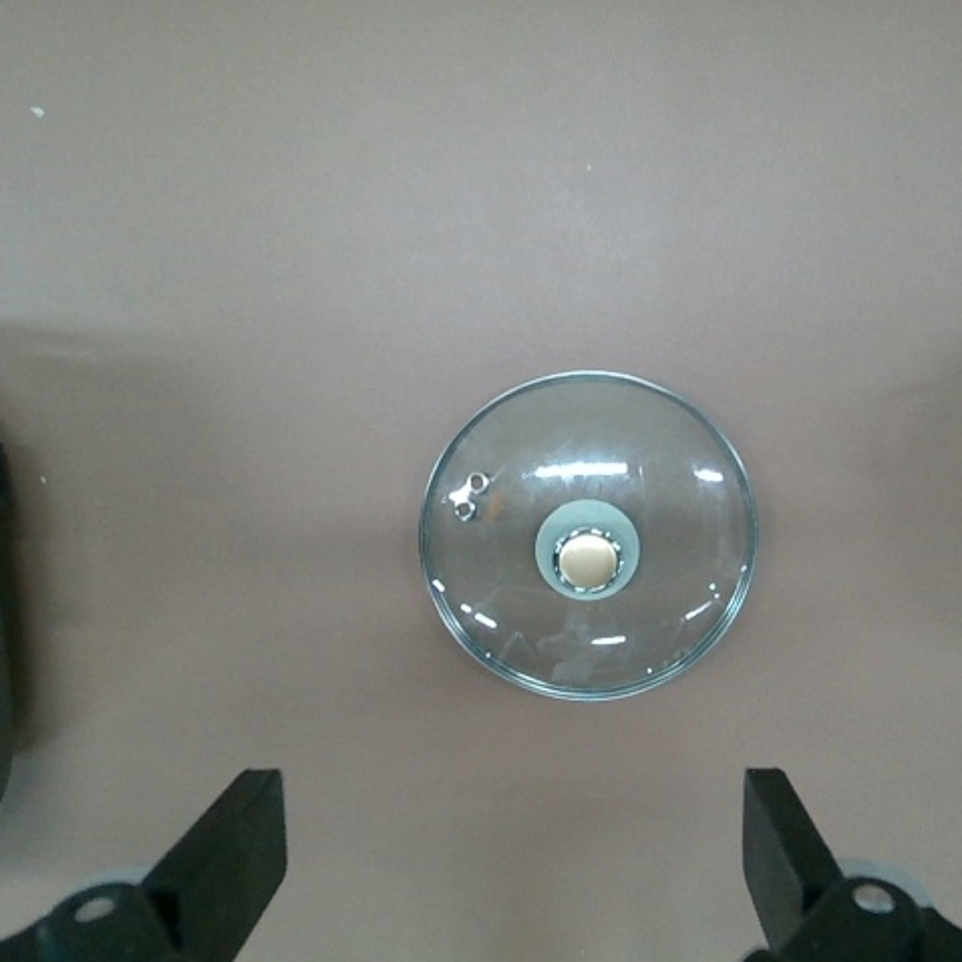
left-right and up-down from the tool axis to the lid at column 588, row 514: 25 millimetres to the right, 16 millimetres up
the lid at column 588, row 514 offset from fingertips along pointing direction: 355 millimetres
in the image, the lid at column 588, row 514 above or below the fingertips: above
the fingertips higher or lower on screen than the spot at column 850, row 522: lower
